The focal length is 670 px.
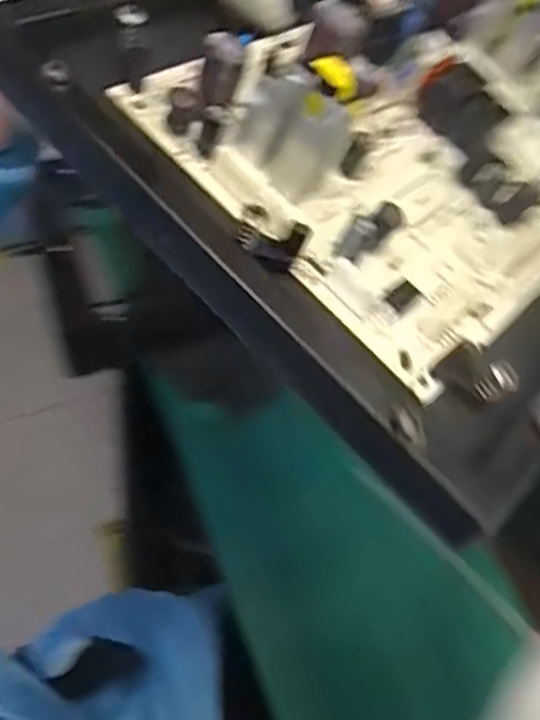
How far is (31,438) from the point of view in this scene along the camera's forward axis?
4.206 feet

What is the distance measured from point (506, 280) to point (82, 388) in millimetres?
1140

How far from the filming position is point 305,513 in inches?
14.75

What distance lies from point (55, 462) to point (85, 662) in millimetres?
833

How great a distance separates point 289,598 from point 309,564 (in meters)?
0.021

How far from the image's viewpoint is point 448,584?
0.352 m

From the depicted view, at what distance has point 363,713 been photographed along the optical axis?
337 millimetres

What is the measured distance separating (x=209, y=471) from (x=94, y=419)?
0.903 meters

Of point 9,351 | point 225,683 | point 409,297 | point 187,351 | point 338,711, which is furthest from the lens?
point 9,351

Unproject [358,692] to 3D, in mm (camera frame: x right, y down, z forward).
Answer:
(47, 178, 342)

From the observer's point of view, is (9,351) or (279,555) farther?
(9,351)

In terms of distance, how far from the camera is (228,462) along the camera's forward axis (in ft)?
1.349

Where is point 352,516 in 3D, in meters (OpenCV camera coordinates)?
(0.046, 0.089, 0.368)

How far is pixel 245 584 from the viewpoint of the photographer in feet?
1.187

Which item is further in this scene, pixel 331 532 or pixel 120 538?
pixel 120 538

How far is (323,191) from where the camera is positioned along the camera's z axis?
213mm

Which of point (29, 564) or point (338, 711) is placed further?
point (29, 564)

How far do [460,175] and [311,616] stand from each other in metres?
0.241

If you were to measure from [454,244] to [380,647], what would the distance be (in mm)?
232

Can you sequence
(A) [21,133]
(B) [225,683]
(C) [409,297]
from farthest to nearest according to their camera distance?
(B) [225,683], (A) [21,133], (C) [409,297]

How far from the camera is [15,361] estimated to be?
1269mm

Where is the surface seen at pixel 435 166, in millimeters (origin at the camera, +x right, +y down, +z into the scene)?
(58, -67, 243)

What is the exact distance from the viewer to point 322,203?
0.212 meters
